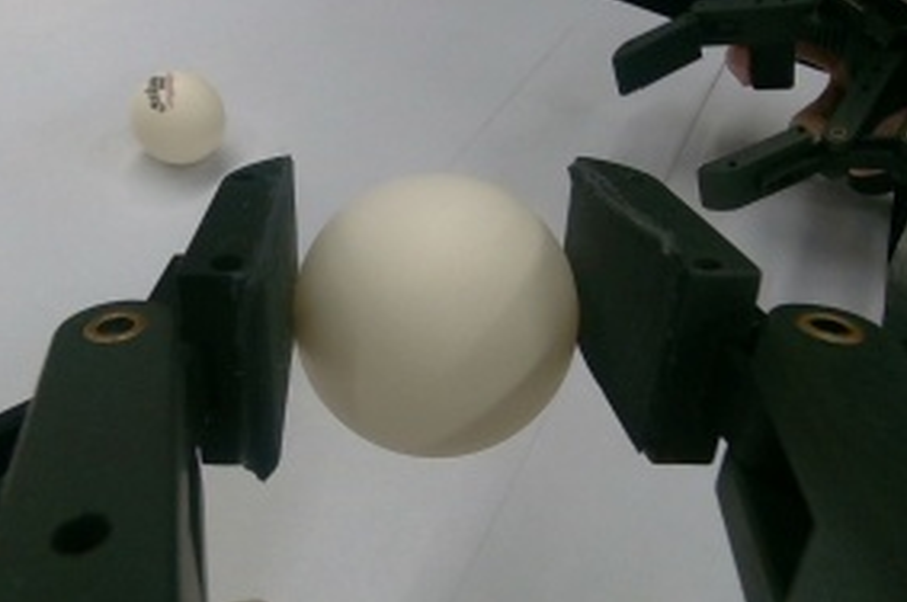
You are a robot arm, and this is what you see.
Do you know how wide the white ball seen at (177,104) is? Edge to edge, the white ball seen at (177,104) spans 0.036 m.
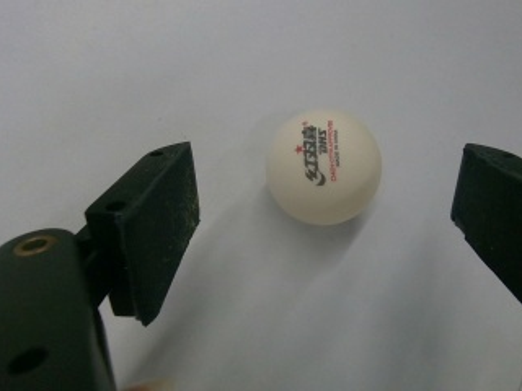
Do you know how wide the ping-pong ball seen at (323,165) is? Edge to edge, the ping-pong ball seen at (323,165) spans 0.037 m.
